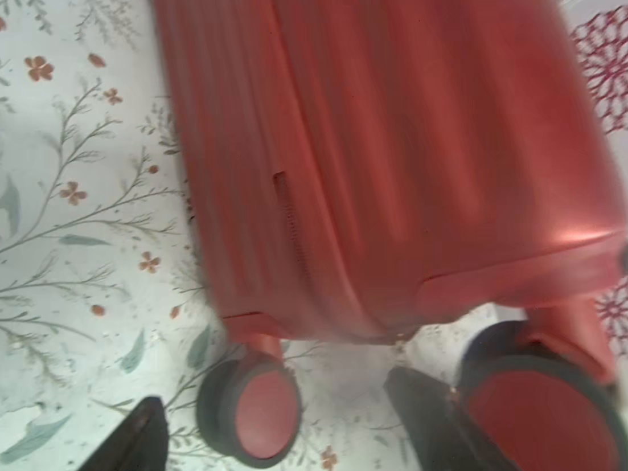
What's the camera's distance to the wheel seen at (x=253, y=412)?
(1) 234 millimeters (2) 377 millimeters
(1) 234 millimeters
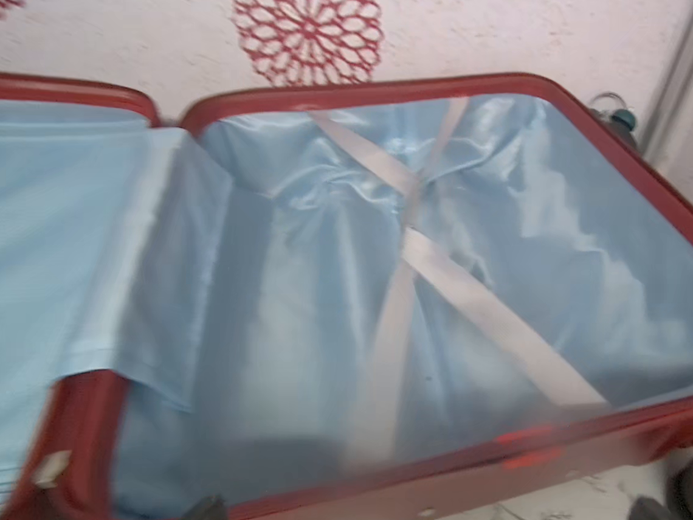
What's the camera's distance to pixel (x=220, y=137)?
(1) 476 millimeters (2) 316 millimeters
(1) 476 millimeters
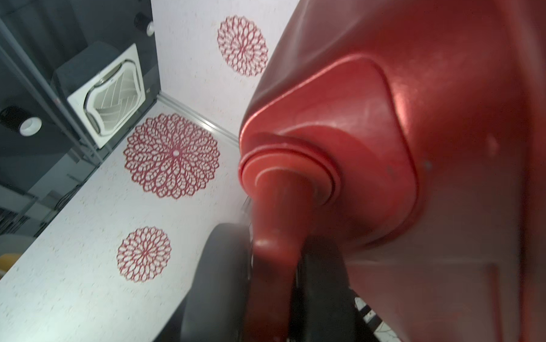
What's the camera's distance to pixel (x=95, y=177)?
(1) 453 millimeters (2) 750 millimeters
(2) 750 millimeters
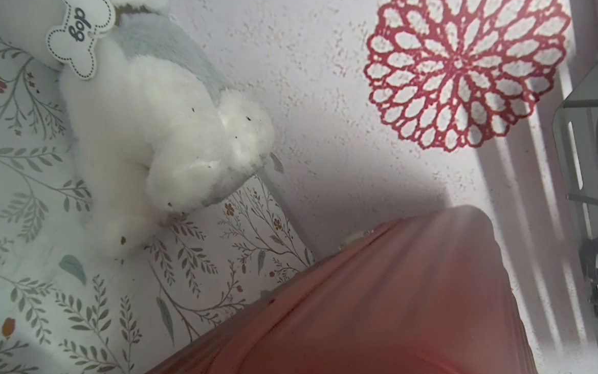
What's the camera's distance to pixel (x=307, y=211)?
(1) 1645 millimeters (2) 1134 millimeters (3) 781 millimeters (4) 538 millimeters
(4) 538 millimeters
